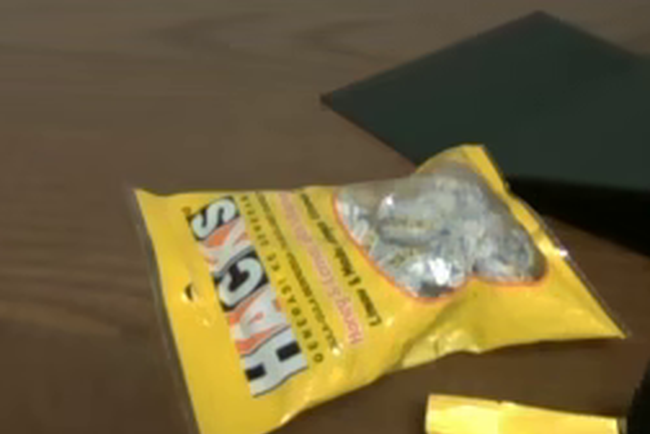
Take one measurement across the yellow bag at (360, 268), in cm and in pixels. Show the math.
Real size ≈ 15.4 cm
Endpoints: (169, 323), (537, 219)
Size in pixels = √((537 - 169)² + (323 - 219)²) = 382 px
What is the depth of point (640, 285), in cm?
35.0
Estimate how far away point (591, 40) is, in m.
0.54
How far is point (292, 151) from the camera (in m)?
0.43
